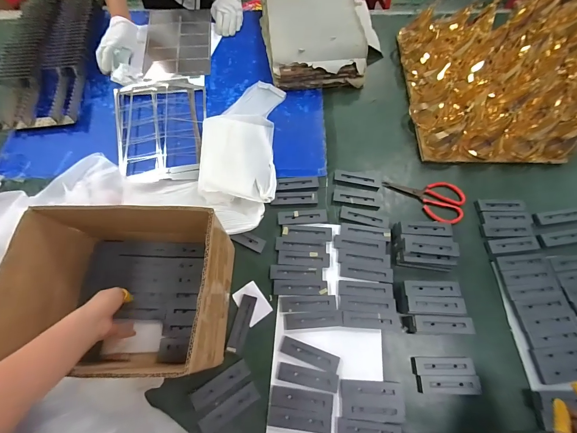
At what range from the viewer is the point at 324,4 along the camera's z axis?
0.815 meters

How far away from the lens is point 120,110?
747mm

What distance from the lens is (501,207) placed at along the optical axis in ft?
2.149

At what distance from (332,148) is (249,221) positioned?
28.3cm

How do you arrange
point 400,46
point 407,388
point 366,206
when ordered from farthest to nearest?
point 400,46, point 366,206, point 407,388

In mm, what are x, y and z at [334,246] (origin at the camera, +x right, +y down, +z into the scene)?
(101, 65, 632)

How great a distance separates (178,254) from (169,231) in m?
0.051

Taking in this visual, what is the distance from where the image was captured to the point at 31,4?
81.6cm

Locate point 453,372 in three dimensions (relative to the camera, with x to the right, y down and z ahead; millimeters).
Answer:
(305, 289, 536)

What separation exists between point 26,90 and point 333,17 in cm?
83.7

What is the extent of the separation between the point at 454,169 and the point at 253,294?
56.5cm

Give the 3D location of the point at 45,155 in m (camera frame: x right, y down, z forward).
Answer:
(-0.591, -0.148, 0.705)

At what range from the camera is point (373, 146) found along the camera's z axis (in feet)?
2.421

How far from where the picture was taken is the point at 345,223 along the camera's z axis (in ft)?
2.137

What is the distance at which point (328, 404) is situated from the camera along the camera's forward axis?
51.3cm

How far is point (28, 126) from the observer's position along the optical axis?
0.716 meters

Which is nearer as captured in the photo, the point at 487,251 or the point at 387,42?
the point at 487,251

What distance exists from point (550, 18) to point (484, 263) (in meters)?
0.779

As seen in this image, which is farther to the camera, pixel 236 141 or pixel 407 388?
pixel 236 141

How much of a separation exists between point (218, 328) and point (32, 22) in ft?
3.182

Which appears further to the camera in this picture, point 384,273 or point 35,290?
point 384,273

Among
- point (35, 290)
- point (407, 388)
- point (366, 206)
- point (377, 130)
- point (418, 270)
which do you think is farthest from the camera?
point (377, 130)

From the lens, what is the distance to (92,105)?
30.22 inches
